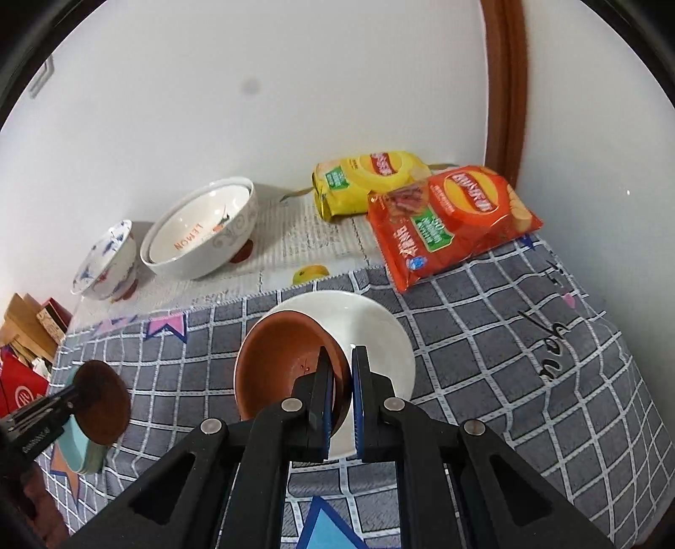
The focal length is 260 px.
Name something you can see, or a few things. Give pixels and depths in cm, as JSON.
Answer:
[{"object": "small white bowl", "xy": [380, 330], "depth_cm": 18.1}]

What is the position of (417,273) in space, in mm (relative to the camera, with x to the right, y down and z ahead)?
(68, -13, 232)

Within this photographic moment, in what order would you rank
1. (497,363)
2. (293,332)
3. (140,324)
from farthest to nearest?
1. (140,324)
2. (497,363)
3. (293,332)

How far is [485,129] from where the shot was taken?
381 millimetres

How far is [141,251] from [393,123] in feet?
1.453

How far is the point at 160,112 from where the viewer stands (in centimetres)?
26.6

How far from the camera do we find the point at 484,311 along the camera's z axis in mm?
223

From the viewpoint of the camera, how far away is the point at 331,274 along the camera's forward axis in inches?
10.86

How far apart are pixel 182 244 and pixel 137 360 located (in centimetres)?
20.1

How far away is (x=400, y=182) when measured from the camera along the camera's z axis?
0.319 m

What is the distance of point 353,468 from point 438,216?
0.235m

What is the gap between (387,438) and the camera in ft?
0.219

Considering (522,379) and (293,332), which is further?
(522,379)

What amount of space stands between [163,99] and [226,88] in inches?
4.32

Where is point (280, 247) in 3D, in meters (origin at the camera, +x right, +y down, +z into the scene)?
(-0.082, -0.053, 0.334)

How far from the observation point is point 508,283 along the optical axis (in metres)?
0.238

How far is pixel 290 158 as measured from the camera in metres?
0.389

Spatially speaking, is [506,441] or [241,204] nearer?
[506,441]
